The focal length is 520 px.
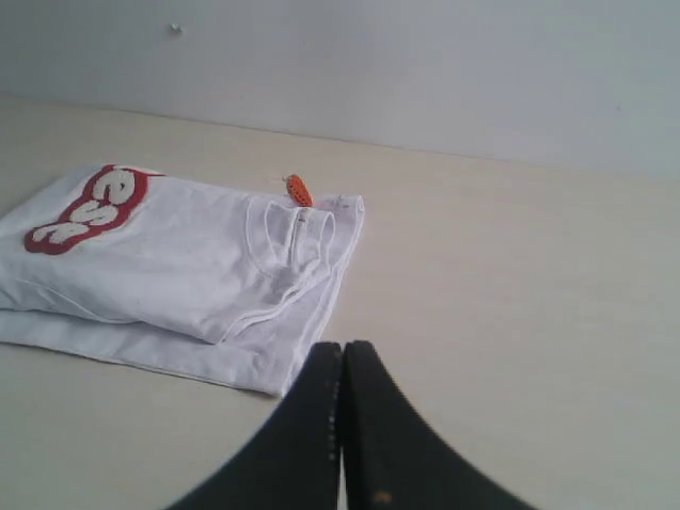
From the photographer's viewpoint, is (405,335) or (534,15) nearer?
(405,335)

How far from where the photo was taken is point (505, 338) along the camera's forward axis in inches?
15.41

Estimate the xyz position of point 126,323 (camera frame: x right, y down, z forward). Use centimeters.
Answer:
(-15.7, 5.0, 39.1)

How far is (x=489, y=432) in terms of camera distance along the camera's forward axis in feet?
1.07

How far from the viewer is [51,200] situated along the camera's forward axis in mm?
507

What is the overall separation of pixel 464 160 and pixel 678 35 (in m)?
0.24

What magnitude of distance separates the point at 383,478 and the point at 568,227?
505mm

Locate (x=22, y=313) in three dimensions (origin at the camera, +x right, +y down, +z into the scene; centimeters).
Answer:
(-23.8, 4.3, 40.0)

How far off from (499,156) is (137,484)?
52.1cm

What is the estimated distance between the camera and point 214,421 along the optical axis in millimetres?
328

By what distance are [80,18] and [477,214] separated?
573 mm

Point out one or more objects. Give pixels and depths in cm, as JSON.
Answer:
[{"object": "logo", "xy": [90, 207], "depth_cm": 49.6}]

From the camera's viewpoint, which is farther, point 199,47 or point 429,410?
point 199,47

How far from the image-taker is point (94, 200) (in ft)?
1.65

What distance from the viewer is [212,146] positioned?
2.178 ft

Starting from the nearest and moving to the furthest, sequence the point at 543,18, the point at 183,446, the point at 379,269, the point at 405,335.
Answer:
the point at 183,446 → the point at 405,335 → the point at 379,269 → the point at 543,18

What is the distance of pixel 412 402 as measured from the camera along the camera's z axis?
1.125 ft

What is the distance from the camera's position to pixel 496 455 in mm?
314
